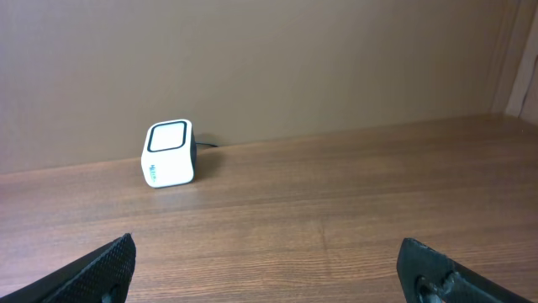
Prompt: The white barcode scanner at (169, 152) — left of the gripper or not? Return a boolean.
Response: True

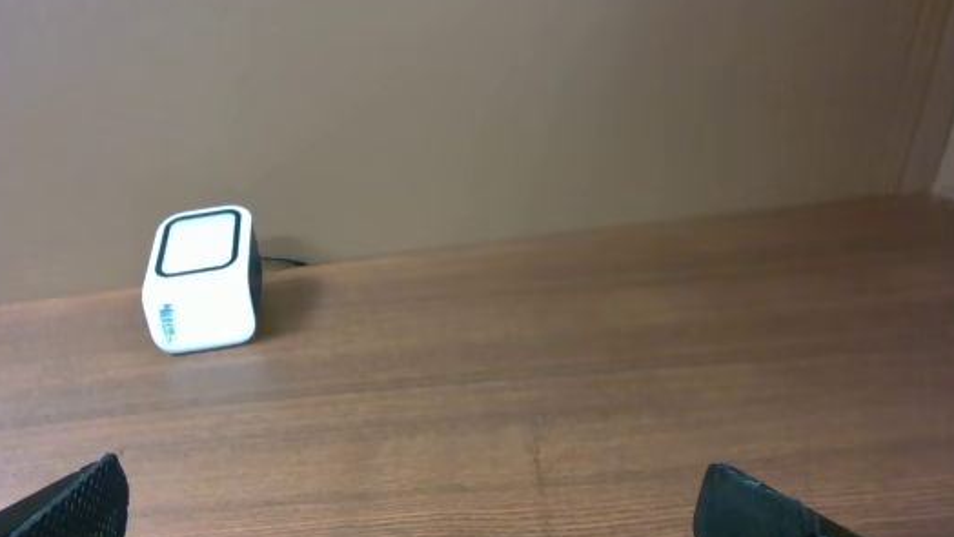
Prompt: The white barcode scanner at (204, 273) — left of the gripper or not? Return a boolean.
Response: True

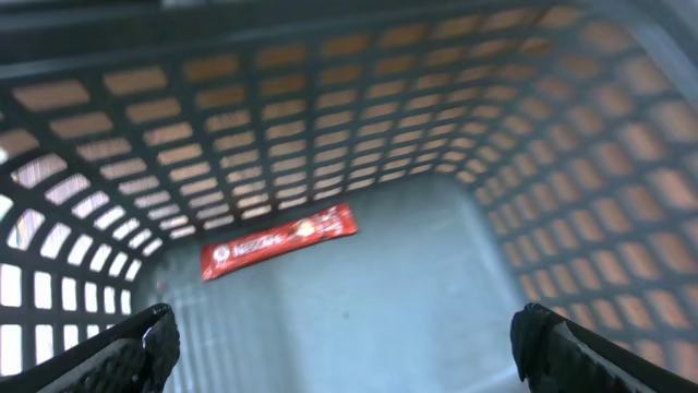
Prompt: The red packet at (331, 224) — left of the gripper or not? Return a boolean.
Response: True

